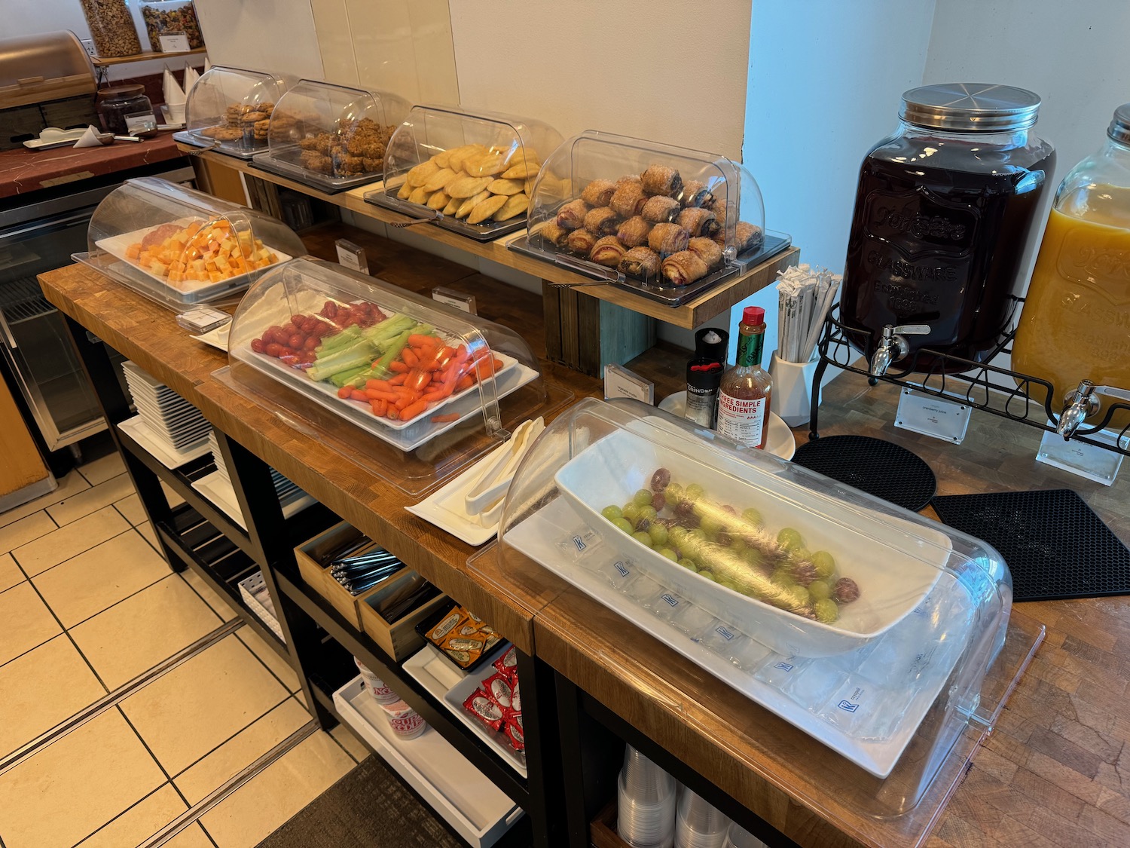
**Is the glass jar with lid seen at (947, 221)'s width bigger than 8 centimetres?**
Yep.

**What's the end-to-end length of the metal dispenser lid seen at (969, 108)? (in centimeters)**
About 12.7 centimetres.

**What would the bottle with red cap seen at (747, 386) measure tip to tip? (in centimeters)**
About 14.2 centimetres.

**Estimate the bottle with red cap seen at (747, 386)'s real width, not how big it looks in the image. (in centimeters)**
About 5.2 centimetres.

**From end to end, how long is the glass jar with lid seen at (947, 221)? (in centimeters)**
About 28.4 centimetres.

